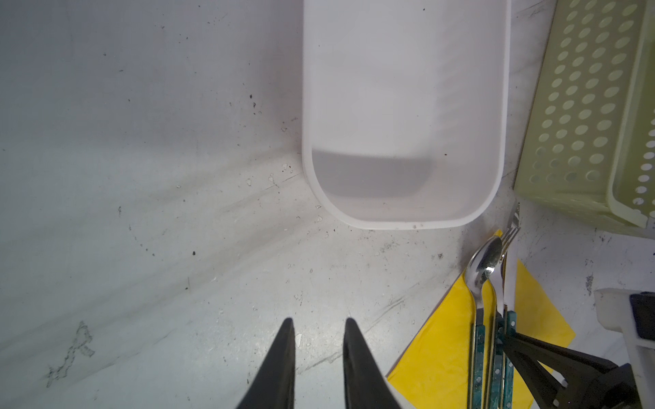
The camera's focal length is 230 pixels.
**Question:** Compared with the spot at (306,147), is the spot at (473,26) closer to the camera? Answer yes or no.
**Answer:** no

**Question:** Estimate the true distance between the spot at (99,361) and the spot at (306,147). (Unit: cm)
**Answer:** 21.9

**Question:** Could you check if the spot at (99,361) is closer to the camera than 30 cm? Answer yes or no.
**Answer:** yes

**Question:** Is the distance from the camera to the spot at (184,41) greater than the distance to the spot at (537,391)? Answer yes or no.
**Answer:** no

**Question:** What is the depth value of the spot at (333,161)? (Unit: cm)
**Answer:** 21.4

**Question:** Where along the depth axis is the spot at (370,115), counting from the camera? (Unit: cm)
**Answer:** 22.2

**Question:** How far is the spot at (537,391) located from the spot at (333,161)? (Unit: cm)
**Answer:** 30.0

